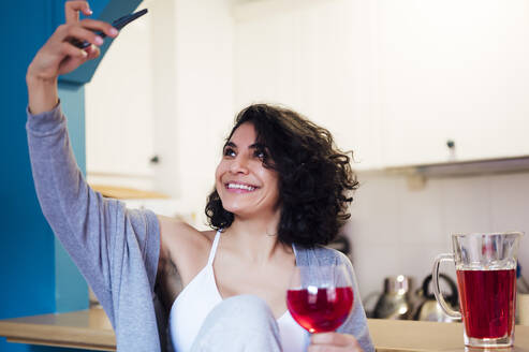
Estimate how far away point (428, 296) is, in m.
2.543
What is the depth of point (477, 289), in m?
1.203
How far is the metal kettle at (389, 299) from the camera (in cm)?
268.0
